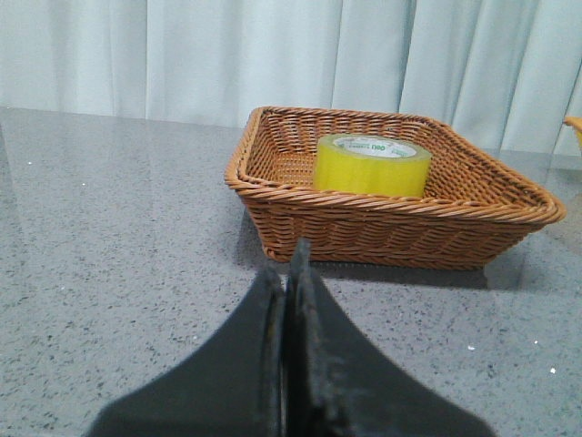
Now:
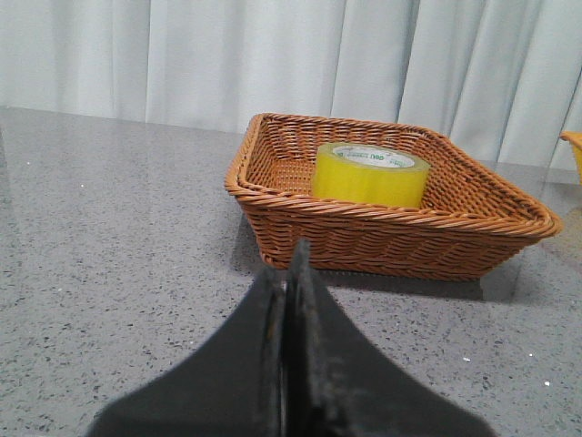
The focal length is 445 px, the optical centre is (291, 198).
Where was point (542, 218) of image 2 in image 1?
[546, 204]
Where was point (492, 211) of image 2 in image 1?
[495, 199]
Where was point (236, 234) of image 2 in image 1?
[238, 228]
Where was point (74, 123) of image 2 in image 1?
[74, 122]
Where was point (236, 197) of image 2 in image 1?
[237, 190]
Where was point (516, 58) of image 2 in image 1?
[517, 44]
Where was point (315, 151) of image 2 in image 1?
[316, 143]
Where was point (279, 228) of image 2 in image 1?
[280, 220]
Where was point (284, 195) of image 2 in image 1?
[284, 187]
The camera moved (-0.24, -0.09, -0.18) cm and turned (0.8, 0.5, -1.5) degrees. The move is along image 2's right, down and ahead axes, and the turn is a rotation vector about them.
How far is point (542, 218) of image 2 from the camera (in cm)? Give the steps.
Match in image 1: (546, 204)
Lens distortion: small
With the camera's turn undone = (546, 204) rotated by (-0.8, -0.5, 1.5) degrees = (541, 217)
Disparity in x = 541 − 542 = -1 px, too small to triangulate
Depth by eye ≈ 32.4 cm
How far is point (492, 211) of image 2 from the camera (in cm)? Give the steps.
Match in image 1: (495, 199)
Lens distortion: small
With the camera's turn undone = (495, 199) rotated by (-0.8, -0.5, 1.5) degrees = (490, 210)
Disparity in x = 490 − 492 = -2 px, too small to triangulate
Depth by eye ≈ 38.5 cm
